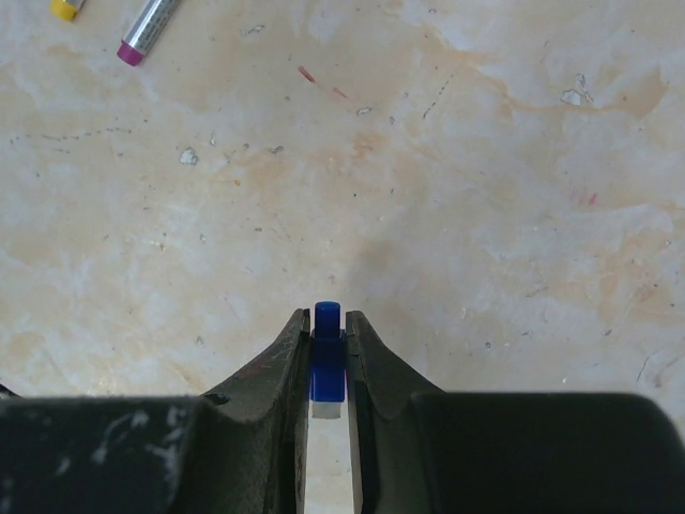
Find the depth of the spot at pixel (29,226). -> It's 21.7 centimeters away.
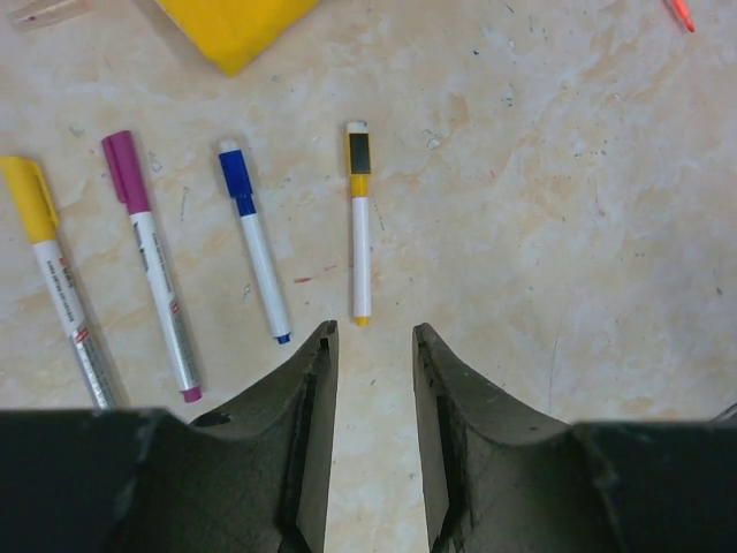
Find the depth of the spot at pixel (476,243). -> It's 27.8 centimeters away.
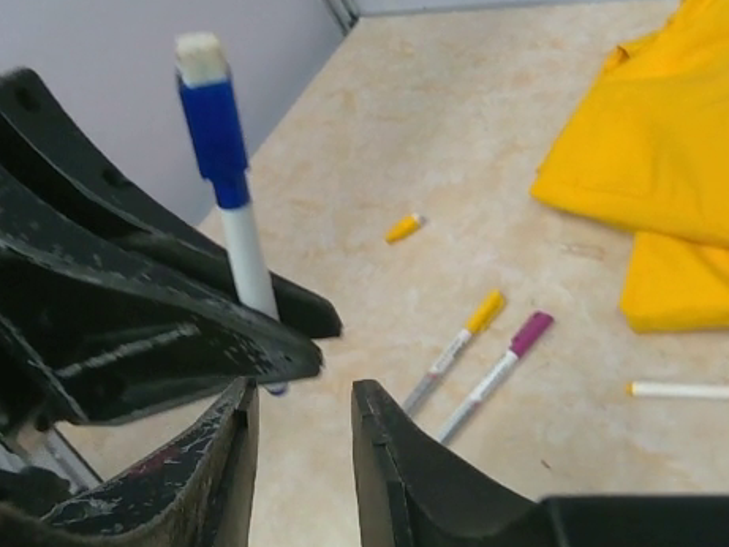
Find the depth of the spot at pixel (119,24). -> It's 74.4 centimeters away.
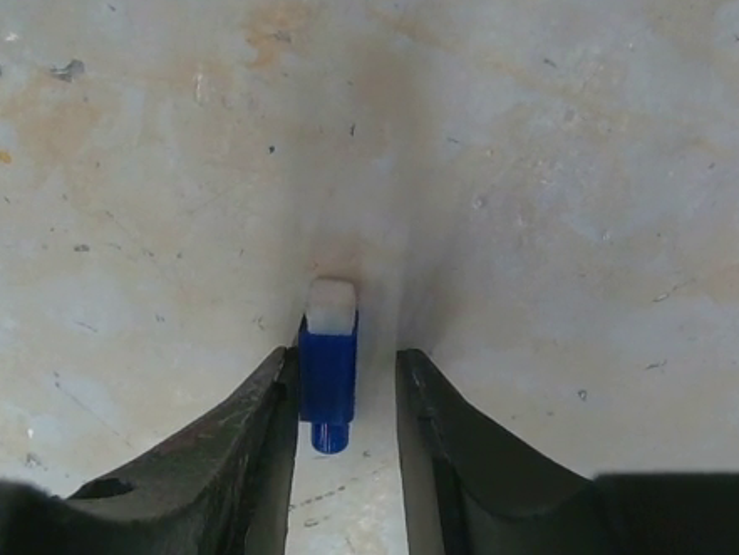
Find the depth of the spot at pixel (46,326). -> It's 15.0 centimeters away.
